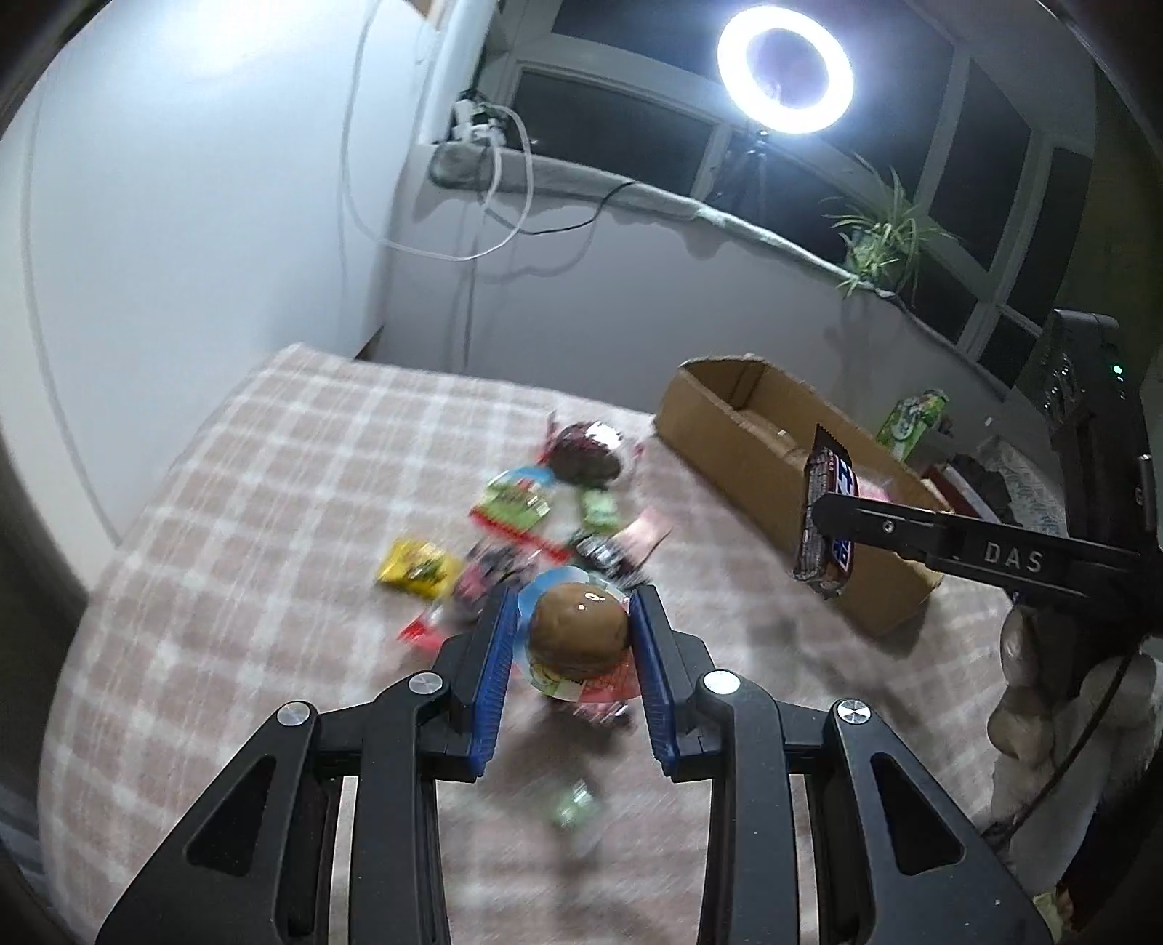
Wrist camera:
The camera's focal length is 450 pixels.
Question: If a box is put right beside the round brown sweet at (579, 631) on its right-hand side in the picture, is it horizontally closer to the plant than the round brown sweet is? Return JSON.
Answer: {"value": "yes"}

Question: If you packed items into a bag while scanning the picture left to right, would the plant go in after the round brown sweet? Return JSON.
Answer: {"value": "yes"}

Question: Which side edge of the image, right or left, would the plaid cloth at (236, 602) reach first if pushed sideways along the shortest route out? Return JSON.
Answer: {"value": "left"}

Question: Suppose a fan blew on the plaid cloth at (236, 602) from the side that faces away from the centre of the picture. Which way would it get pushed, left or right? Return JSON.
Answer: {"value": "right"}

